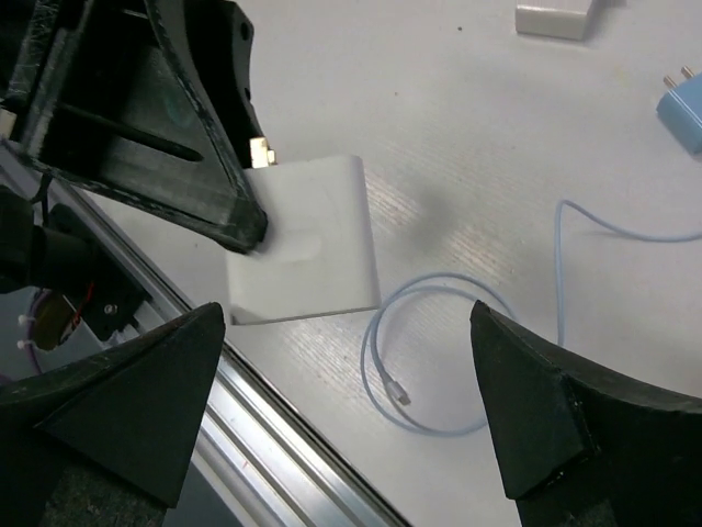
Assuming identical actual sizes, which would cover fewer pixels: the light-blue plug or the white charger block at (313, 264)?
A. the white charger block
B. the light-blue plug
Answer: B
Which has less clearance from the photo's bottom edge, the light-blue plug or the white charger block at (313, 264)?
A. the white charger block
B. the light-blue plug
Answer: A
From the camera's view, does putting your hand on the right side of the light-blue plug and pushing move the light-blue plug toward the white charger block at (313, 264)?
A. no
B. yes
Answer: B
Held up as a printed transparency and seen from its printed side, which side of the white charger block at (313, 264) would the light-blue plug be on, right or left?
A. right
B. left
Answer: A
